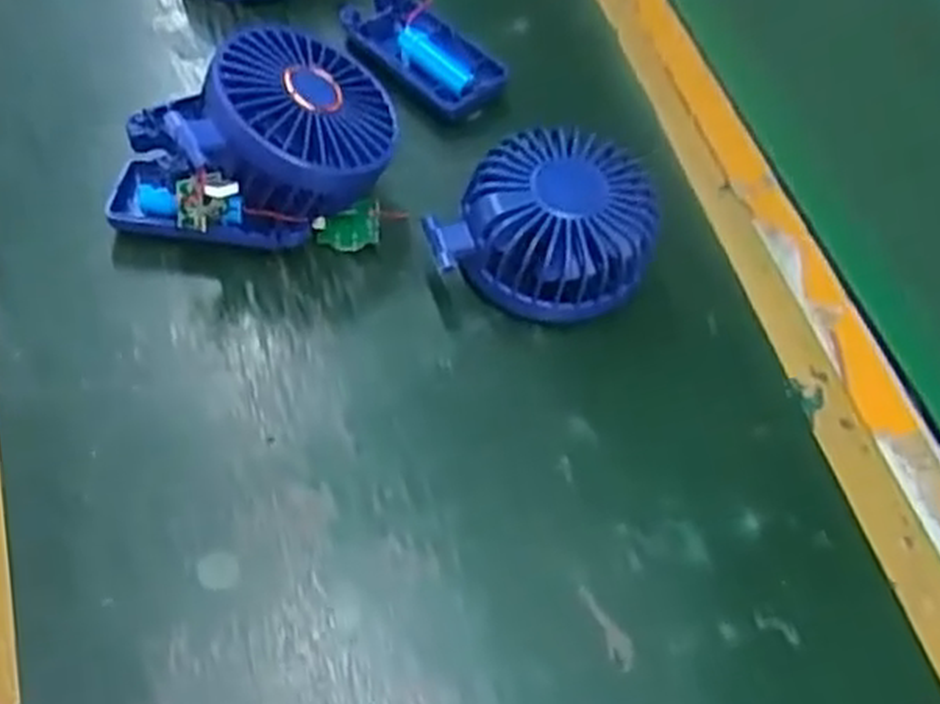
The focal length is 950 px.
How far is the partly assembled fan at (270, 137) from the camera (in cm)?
42.9
